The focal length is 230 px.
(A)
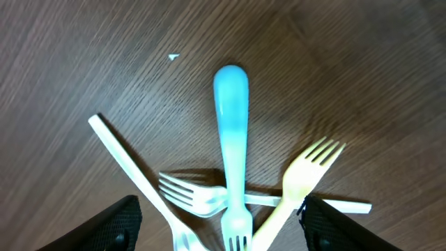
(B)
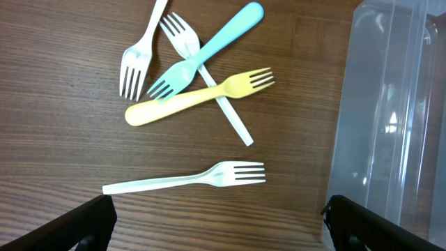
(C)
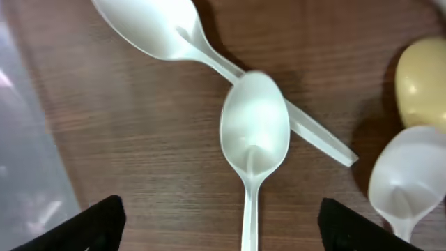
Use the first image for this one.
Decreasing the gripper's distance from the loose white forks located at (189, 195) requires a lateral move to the left.
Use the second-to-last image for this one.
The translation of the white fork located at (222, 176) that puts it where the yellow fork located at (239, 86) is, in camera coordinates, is 0.7 inches to the right, 3.8 inches up and 0.0 inches forward.
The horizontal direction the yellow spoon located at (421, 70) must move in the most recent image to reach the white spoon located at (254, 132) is left.
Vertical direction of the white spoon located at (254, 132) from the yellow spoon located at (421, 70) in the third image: down
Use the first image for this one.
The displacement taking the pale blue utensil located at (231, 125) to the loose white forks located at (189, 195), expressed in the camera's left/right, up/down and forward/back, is 1.2 inches to the left, 2.0 inches down and 0.8 inches forward.
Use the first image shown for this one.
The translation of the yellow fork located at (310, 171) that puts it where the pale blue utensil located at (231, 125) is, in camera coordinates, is 2.2 inches to the left, 1.3 inches up and 0.5 inches back.
